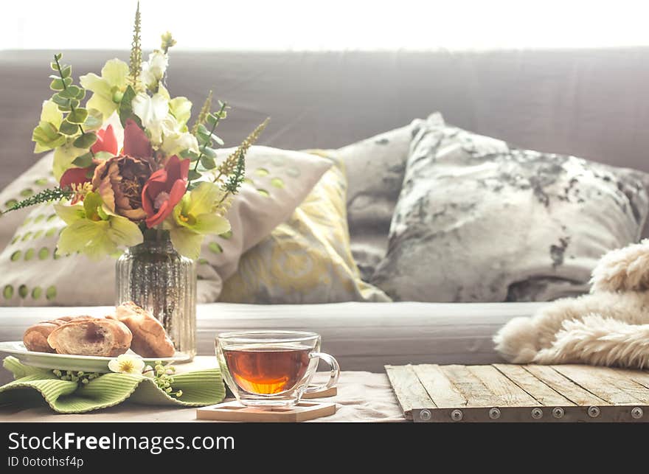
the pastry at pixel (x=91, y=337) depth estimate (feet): 4
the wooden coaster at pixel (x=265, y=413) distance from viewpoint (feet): 4
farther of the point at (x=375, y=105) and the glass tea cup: point at (x=375, y=105)
